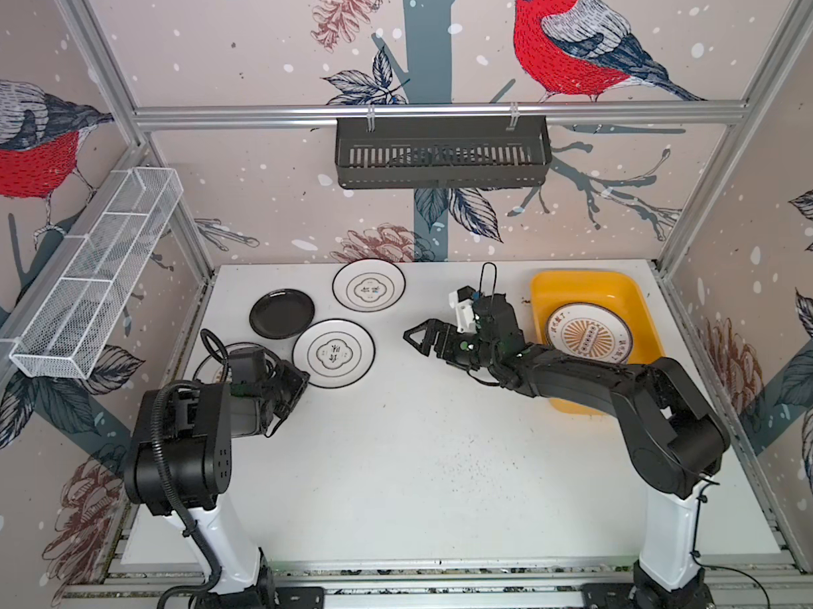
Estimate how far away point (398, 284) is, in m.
1.176
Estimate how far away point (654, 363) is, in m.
0.569
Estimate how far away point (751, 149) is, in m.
0.976
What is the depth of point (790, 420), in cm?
85.7
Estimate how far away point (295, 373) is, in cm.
90.5
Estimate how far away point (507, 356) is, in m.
0.773
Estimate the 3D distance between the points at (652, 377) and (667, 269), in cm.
80.0
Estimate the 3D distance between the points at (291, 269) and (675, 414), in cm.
92.9
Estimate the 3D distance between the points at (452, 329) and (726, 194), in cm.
69.2
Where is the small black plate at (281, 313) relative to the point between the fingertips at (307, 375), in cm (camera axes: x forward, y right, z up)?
11.3, -8.5, 13.0
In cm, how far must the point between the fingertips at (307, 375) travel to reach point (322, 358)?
5.2
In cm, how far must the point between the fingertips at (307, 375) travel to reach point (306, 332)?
10.5
